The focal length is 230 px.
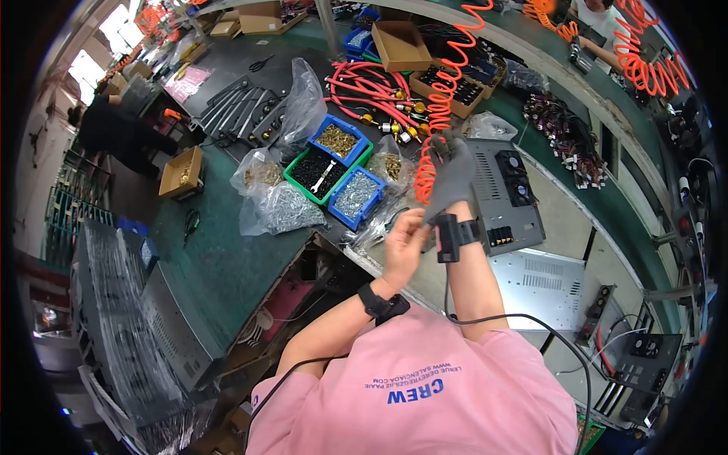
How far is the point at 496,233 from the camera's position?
59.1cm

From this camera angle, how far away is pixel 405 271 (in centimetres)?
34.8

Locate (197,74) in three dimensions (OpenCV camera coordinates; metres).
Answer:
(-1.265, -1.103, 1.088)

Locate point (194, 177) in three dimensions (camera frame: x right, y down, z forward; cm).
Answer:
(-66.6, -17.6, 69.1)

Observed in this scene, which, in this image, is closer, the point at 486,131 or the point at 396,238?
the point at 396,238

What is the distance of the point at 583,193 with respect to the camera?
0.638 meters

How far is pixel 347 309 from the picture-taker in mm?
351

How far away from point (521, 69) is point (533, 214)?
704 mm

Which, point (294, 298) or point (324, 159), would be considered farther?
point (294, 298)

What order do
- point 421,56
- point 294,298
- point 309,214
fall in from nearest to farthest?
point 309,214 < point 421,56 < point 294,298

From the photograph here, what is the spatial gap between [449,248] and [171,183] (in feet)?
3.466

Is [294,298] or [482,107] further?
[294,298]

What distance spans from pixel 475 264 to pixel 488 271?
29 mm

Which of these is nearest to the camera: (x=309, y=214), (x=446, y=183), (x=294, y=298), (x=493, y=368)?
(x=493, y=368)

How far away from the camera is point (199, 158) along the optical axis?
694 mm

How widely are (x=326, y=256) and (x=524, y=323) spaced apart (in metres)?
0.836

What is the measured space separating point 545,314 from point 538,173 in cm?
50.6

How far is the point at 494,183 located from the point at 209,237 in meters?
0.992

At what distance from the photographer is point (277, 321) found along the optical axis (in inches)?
38.80

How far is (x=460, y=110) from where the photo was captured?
0.689 meters

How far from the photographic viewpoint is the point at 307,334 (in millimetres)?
341

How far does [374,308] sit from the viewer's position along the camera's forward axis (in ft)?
1.162

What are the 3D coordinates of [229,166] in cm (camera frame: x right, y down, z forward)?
(-55.9, -22.7, 78.9)
